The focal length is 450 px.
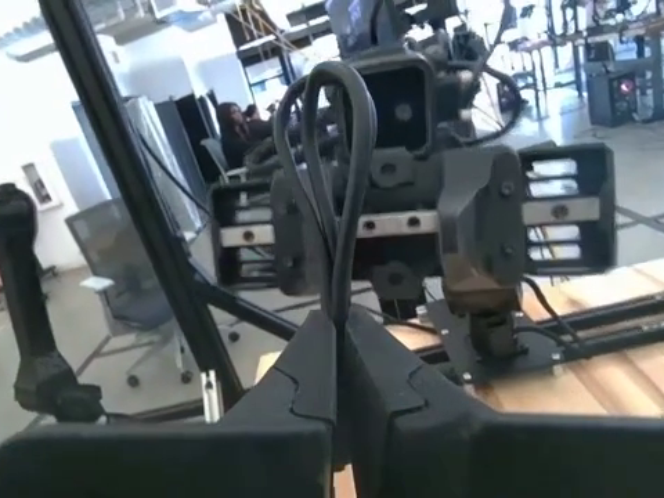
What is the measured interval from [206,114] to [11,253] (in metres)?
4.652

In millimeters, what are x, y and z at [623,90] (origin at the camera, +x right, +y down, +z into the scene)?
(2752, -1505, 4508)

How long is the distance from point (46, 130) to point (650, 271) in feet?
17.073

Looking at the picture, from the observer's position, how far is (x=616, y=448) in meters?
0.037

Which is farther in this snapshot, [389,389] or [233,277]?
[233,277]

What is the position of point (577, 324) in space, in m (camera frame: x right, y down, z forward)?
(0.322, 0.100, 0.619)

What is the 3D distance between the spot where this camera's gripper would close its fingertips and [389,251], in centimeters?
11.6

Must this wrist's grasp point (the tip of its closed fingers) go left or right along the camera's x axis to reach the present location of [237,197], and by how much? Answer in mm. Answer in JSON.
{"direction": "left", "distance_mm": 51}

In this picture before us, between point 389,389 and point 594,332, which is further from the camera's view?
point 594,332

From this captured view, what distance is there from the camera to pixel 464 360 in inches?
23.71

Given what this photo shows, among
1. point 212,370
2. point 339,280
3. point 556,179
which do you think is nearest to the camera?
point 339,280

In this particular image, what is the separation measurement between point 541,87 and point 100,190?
470.8 centimetres

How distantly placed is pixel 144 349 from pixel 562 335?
2.777m

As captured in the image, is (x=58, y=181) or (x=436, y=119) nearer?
(x=436, y=119)

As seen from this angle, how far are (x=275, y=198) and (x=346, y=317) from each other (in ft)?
0.387

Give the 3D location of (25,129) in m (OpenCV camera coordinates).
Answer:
(-3.162, -1.237, 4.331)

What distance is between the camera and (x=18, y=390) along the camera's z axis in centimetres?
59.2

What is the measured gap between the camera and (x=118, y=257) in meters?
2.519

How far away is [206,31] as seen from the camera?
188.53 inches

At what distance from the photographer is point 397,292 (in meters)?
0.226

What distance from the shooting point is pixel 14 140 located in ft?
14.157

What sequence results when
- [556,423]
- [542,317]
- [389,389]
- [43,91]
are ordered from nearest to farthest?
[556,423] < [389,389] < [542,317] < [43,91]

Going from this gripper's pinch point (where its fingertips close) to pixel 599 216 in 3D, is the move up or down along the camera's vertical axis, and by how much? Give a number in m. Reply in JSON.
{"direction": "up", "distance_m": 0.033}

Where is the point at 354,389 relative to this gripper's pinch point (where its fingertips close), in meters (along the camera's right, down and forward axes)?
(0.004, 0.007, -0.027)

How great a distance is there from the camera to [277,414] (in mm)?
59

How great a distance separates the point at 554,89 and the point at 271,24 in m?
2.981

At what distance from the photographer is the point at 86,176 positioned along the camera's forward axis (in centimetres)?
445.2
